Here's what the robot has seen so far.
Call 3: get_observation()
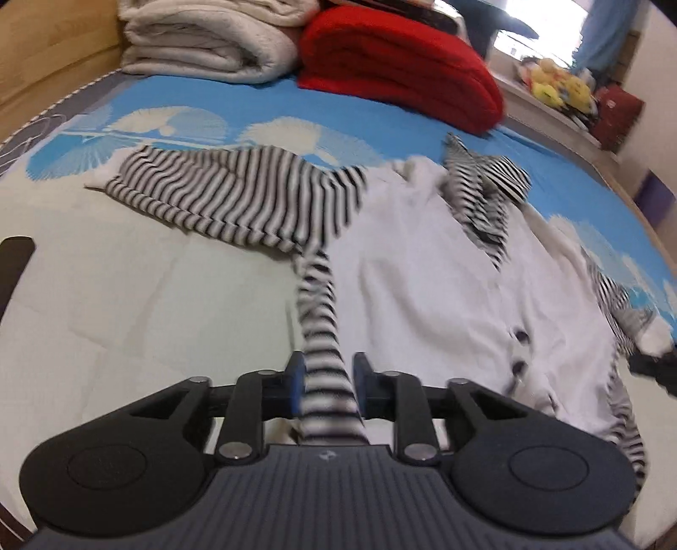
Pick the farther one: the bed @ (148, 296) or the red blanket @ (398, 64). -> red blanket
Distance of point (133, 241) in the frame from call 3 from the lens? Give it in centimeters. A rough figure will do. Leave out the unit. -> 31
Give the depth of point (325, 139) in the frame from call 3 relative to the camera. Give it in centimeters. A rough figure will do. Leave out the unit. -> 53
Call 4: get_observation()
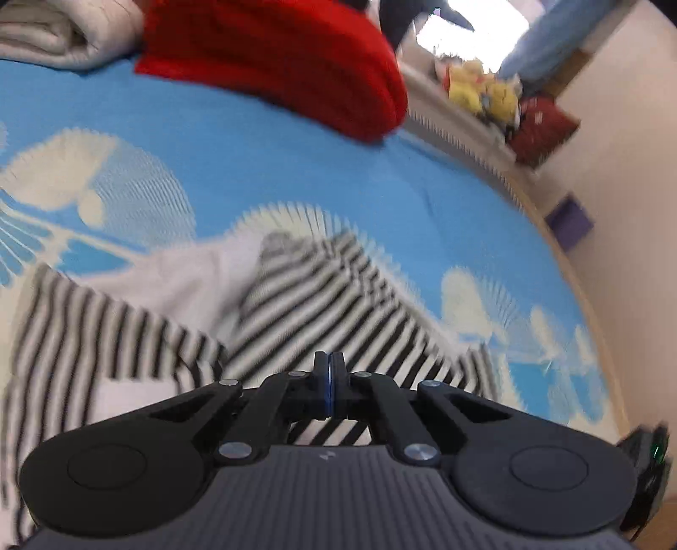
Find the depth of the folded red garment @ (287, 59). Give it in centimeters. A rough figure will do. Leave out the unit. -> 48
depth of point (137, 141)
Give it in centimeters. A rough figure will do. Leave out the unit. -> 31
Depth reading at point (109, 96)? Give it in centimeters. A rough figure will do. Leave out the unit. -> 33
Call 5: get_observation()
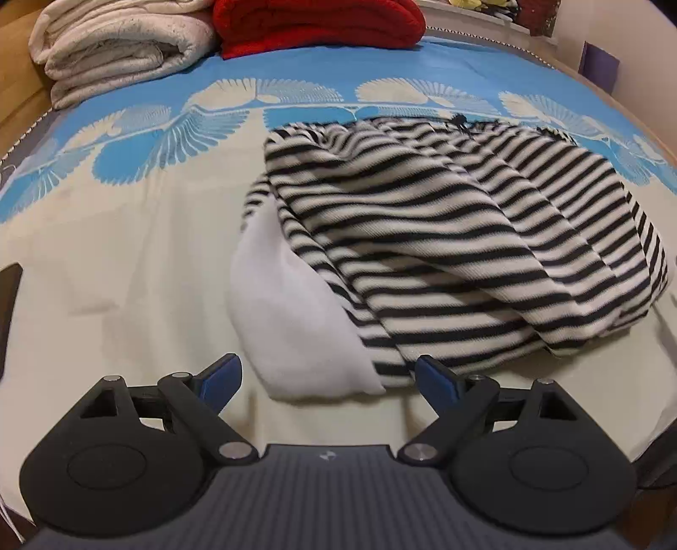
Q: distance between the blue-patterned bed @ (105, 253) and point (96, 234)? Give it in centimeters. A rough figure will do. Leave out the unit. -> 4
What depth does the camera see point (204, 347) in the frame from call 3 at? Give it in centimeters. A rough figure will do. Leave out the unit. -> 25
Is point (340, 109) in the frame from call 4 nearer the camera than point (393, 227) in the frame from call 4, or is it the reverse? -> point (393, 227) in the frame from call 4
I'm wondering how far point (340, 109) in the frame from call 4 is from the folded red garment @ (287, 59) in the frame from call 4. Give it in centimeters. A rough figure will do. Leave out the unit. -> 16
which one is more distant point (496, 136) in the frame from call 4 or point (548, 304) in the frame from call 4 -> point (496, 136) in the frame from call 4
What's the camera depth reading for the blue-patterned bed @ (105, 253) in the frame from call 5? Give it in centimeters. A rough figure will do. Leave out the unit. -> 27
